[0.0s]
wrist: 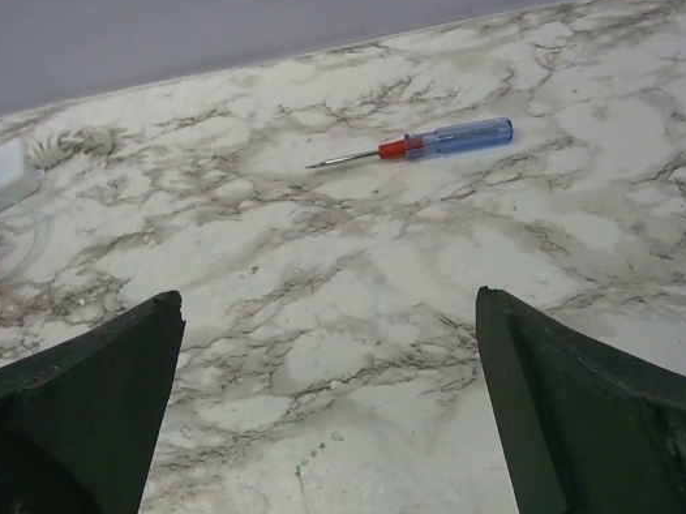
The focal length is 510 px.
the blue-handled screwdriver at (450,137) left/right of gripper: right
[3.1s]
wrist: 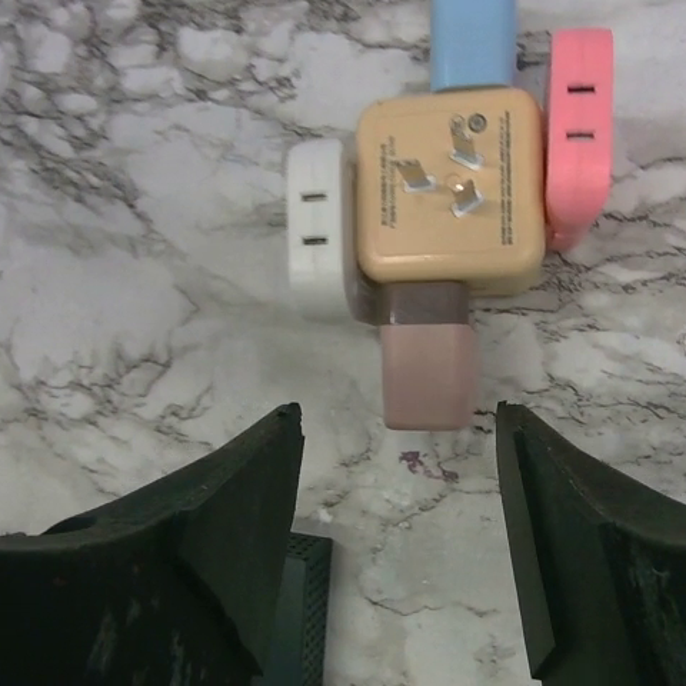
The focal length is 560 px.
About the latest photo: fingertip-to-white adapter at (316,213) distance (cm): 6.4
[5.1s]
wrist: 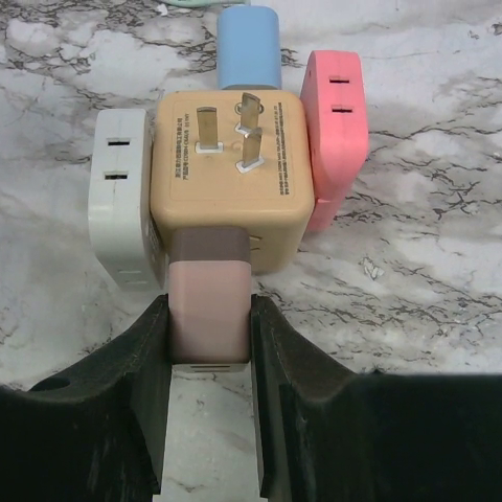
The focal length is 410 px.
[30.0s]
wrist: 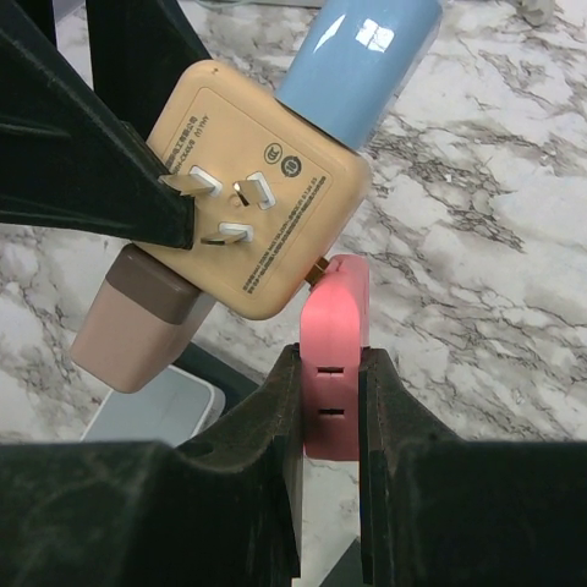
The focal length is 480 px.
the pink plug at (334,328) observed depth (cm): 12.6
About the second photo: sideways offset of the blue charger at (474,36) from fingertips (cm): right: 2.1
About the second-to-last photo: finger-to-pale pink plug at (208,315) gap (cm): 2.0
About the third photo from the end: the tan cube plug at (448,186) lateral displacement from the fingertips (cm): right: 1.3
